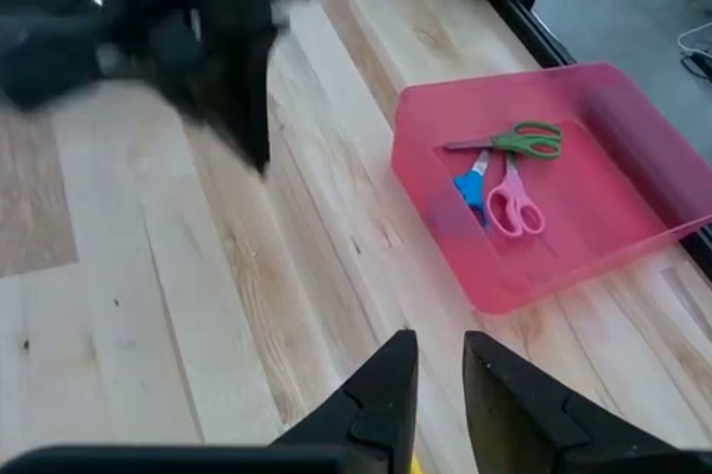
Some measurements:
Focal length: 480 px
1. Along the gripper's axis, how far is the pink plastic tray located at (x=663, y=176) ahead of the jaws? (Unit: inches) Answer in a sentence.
The approach-axis offset between the TCP and the pink plastic tray is 14.5 inches.
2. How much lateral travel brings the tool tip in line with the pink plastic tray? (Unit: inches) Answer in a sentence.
In the left-right direction, the pink plastic tray is displaced from the claw by 9.7 inches to the right.
